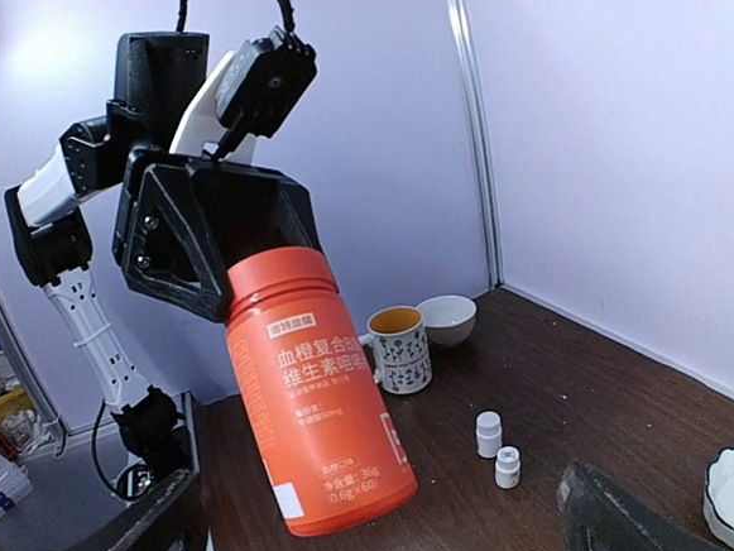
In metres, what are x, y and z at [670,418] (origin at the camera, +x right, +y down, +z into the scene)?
(0.416, 0.200, 0.466)

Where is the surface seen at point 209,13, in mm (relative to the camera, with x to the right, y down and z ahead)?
(-274, -448, 607)

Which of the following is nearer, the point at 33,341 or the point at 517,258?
the point at 33,341

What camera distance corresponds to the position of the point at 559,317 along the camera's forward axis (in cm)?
77.0

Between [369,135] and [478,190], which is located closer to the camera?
[369,135]

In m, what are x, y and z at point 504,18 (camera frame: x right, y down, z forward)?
(0.264, -0.498, 0.698)

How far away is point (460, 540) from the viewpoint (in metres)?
0.405

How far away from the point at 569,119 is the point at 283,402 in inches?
28.14

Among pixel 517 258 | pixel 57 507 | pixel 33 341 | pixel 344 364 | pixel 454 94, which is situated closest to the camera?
pixel 344 364

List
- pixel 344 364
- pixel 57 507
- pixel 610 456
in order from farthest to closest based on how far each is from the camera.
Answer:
pixel 57 507 → pixel 610 456 → pixel 344 364

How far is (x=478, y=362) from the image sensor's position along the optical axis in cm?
70.6

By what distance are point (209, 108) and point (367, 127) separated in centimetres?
62.3

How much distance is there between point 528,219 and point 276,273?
30.98 inches

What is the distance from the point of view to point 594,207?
26.37 inches

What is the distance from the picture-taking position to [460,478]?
19.24 inches

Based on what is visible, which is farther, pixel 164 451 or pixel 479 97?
pixel 479 97

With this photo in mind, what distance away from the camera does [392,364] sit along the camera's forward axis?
64.1 centimetres

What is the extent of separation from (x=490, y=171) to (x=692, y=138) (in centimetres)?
48.6

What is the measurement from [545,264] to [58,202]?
841 mm

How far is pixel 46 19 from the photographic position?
0.488 meters

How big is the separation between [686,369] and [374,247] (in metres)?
0.628

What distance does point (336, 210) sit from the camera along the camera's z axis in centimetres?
80.8

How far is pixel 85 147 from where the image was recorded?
0.881 ft
